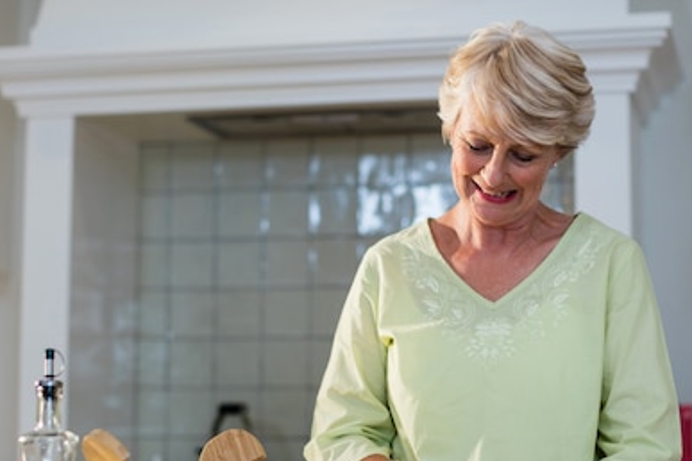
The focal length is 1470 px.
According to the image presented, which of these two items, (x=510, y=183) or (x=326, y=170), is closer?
(x=510, y=183)

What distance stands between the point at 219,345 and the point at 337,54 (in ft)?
3.32

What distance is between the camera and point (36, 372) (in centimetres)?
346

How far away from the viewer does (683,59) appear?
12.0 ft

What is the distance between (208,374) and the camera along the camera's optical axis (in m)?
3.93

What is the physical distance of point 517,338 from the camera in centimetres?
198

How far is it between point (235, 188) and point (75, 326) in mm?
624

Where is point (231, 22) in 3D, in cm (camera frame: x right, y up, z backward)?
(-26, 48, -342)

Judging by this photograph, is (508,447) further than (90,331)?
No

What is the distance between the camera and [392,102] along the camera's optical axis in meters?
3.38

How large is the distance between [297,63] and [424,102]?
12.6 inches

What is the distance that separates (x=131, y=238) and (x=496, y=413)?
2153mm

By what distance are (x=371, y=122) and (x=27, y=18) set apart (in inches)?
42.8

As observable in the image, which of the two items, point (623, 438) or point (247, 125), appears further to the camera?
point (247, 125)

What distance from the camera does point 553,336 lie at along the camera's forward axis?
1.97 metres

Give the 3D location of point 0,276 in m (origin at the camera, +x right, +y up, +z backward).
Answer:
(-0.94, -0.12, -4.04)

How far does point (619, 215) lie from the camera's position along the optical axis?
320cm

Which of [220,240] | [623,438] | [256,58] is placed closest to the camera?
[623,438]

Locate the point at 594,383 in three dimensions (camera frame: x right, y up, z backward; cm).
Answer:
(33, -21, -196)

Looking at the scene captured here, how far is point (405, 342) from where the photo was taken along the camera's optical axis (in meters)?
2.03

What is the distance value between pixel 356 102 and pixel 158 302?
0.95 m

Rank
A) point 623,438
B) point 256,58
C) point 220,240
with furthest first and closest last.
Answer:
point 220,240 → point 256,58 → point 623,438

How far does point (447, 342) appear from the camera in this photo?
2002 mm
